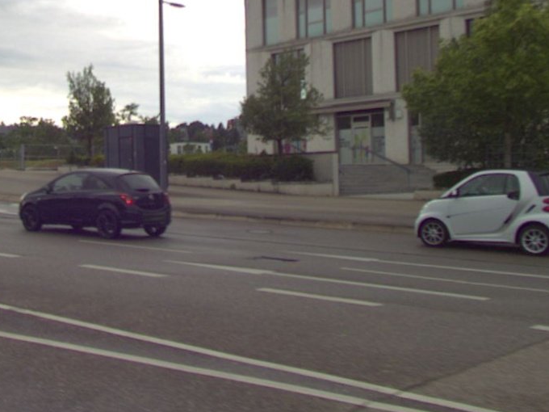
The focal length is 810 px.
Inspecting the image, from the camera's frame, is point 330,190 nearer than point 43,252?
No

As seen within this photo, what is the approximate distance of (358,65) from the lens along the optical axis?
163ft

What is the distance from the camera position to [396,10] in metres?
47.5

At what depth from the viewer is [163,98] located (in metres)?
24.2

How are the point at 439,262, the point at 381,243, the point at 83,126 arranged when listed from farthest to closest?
1. the point at 83,126
2. the point at 381,243
3. the point at 439,262

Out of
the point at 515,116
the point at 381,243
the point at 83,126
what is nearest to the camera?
the point at 381,243

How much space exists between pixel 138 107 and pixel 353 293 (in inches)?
2710

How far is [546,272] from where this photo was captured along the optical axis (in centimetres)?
1424

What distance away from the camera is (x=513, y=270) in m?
14.3

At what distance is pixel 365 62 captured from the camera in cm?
4937

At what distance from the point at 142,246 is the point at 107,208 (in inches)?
52.2

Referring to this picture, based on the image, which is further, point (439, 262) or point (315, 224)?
point (315, 224)

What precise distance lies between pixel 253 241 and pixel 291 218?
13.6 ft

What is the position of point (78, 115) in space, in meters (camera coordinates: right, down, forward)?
(-10.91, -4.86, 44.07)

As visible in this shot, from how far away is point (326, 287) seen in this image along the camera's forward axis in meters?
10.9

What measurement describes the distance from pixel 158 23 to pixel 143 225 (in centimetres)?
989

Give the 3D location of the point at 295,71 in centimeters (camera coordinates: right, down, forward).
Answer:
(80, -566, 3558)

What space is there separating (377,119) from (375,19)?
7982 millimetres

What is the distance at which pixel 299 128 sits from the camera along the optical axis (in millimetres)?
34927

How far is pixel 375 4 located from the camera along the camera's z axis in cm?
4915

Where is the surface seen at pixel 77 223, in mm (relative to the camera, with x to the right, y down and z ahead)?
(-4291, 394, 17297)

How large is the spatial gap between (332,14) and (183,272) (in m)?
40.9

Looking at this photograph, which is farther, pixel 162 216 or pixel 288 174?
pixel 288 174
